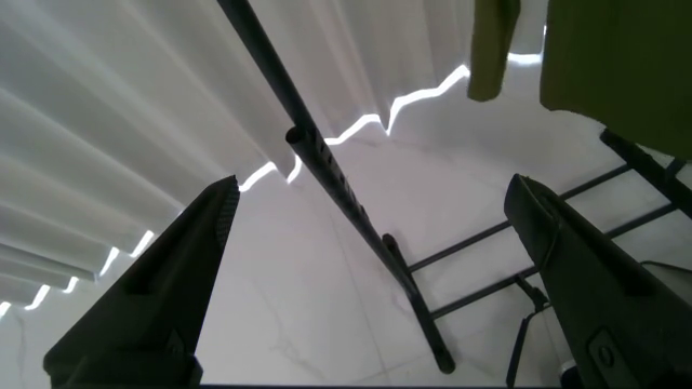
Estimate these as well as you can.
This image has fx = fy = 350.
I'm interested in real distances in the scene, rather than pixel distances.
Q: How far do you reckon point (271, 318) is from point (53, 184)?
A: Approx. 77.3 cm
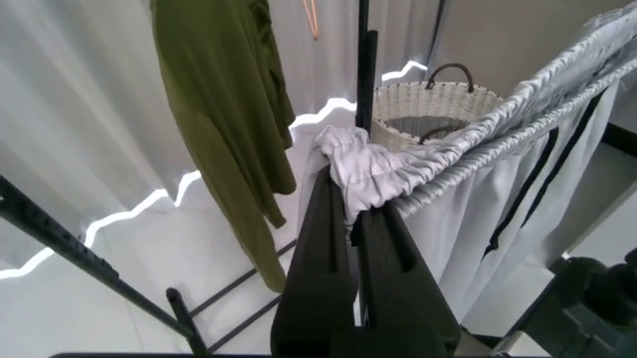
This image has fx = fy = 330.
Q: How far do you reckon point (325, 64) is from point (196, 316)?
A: Approx. 119.1 cm
